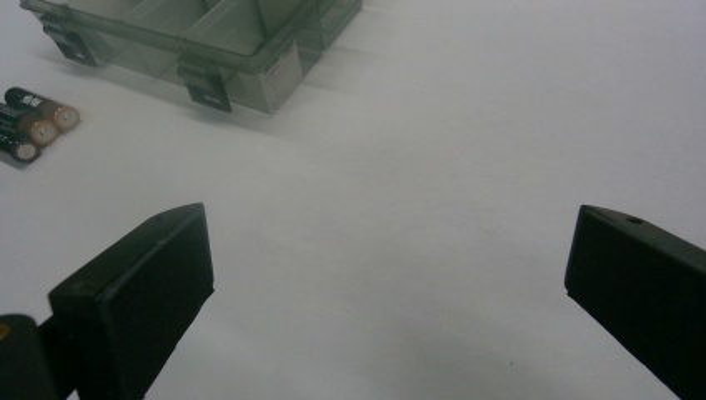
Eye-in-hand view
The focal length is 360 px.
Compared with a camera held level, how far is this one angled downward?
about 58°

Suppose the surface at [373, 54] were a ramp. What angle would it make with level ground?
about 0°

